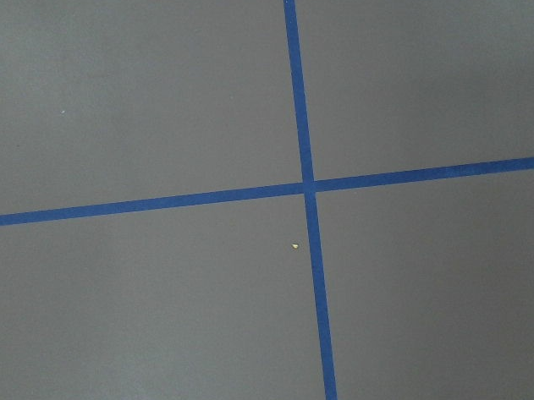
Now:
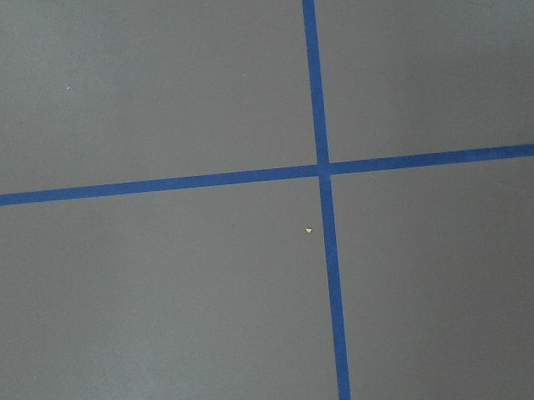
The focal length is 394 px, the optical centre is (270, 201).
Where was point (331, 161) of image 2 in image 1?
[316, 179]
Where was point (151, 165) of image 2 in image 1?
[143, 185]
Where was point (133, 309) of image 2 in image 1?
[127, 325]
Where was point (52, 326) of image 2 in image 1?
[49, 342]
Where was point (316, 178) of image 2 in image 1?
[302, 195]
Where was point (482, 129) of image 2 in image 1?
[460, 147]
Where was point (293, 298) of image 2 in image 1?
[281, 312]
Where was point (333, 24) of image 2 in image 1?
[316, 48]
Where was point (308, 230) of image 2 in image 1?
[295, 246]
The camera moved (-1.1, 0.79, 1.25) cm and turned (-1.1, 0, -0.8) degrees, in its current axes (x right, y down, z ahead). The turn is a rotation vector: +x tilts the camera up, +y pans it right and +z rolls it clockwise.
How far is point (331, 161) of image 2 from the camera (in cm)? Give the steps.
Same point in image 1: (316, 179)
Lens distortion: small
Without the rotation = (316, 179) rotated by (1.1, 0, 0.8) degrees = (316, 172)
Parallax in x = 316 − 331 = -15 px
Pixels from centre = 316 − 270 = 46 px
Depth = (focal length × move right − pixels from centre × move ahead) ÷ parallax = (394 × (-1.1) − 46 × 1.25) ÷ (-15) = (-433.4 − 57.5) ÷ (-15) = -490.9 ÷ (-15) = 32.7 cm
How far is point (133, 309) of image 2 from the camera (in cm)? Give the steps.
Same point in image 1: (127, 325)
Lens distortion: small
Without the rotation = (127, 325) rotated by (1.1, 0, 0.8) degrees = (126, 315)
Parallax in x = 126 − 133 = -7 px, too small to triangulate
Depth ≈ 34.8 cm
